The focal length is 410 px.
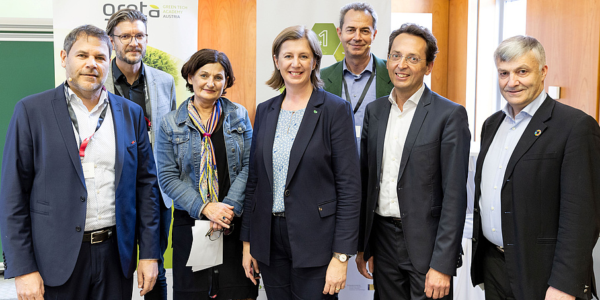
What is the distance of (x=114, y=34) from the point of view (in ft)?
9.34

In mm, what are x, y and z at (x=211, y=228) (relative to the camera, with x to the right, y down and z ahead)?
(-480, 430, 2221)

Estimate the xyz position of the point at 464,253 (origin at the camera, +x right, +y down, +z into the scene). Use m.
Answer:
(1.21, 0.76, 3.00)

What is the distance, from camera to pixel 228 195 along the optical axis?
7.41ft

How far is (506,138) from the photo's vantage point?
186cm

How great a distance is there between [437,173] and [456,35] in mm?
3414

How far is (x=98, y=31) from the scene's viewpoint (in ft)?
6.38

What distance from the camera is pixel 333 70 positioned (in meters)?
3.03

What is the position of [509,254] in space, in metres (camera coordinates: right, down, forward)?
(0.90, 0.45, 1.75)

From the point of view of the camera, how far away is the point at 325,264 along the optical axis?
1.94m

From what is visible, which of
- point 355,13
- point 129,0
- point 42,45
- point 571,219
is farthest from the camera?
point 42,45

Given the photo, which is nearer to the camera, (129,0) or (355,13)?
(355,13)

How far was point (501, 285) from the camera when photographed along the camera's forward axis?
71.7 inches

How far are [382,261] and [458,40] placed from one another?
355 cm

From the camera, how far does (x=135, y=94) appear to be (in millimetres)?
2916

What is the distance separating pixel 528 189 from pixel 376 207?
2.21 ft

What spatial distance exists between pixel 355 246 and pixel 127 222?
1.11 meters

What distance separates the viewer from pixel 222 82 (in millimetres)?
2365

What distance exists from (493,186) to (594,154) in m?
0.40

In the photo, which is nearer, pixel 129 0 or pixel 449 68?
pixel 129 0

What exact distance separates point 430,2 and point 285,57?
3450 millimetres

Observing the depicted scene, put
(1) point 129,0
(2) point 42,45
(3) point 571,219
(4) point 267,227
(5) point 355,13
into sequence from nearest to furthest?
(3) point 571,219, (4) point 267,227, (5) point 355,13, (1) point 129,0, (2) point 42,45
